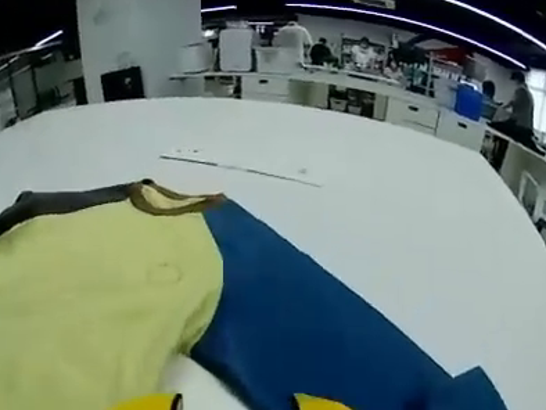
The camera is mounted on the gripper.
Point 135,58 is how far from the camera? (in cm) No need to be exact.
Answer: Approximately 235 cm
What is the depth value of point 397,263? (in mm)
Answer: Approximately 286 mm
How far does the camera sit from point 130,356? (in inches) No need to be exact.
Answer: Approximately 7 in
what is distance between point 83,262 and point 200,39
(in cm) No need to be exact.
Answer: Approximately 351 cm
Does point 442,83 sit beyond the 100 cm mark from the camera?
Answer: Yes
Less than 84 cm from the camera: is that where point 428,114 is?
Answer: No
